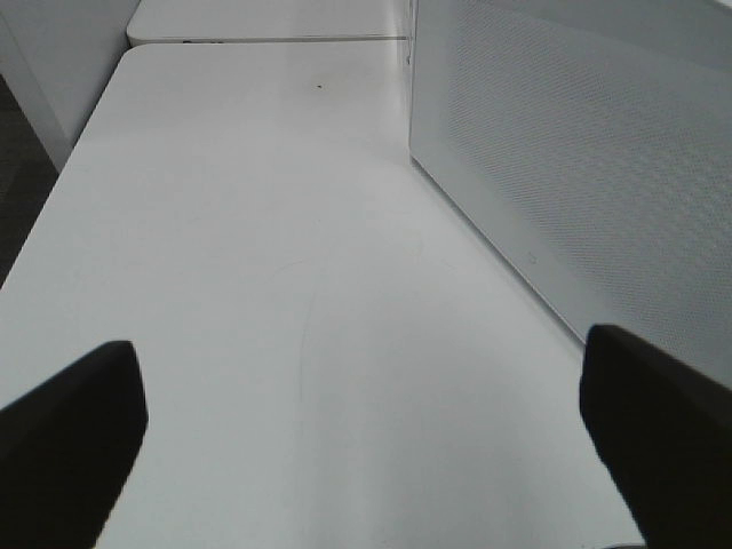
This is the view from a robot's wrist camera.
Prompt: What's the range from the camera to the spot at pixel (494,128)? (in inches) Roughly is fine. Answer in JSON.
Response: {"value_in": 16}

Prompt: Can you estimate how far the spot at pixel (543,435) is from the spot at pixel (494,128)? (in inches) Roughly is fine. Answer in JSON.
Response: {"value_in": 8}

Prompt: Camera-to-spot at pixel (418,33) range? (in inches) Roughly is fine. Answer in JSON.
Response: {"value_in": 18}

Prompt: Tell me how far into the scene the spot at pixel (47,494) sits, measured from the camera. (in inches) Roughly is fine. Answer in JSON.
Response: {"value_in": 3}

